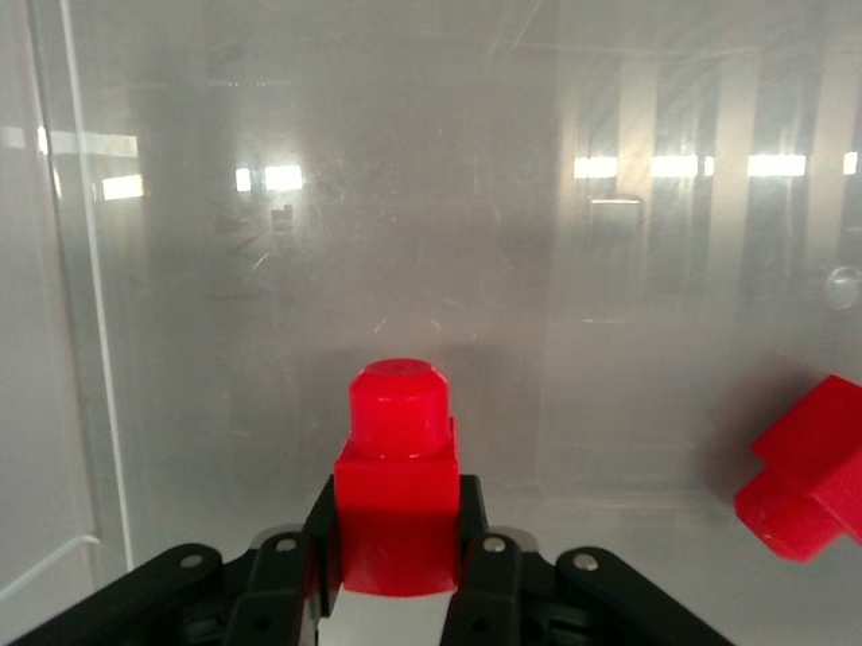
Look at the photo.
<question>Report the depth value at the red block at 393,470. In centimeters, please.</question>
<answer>12.9 cm</answer>
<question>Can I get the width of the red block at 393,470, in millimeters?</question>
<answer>31 mm</answer>
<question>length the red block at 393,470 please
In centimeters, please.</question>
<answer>6.1 cm</answer>
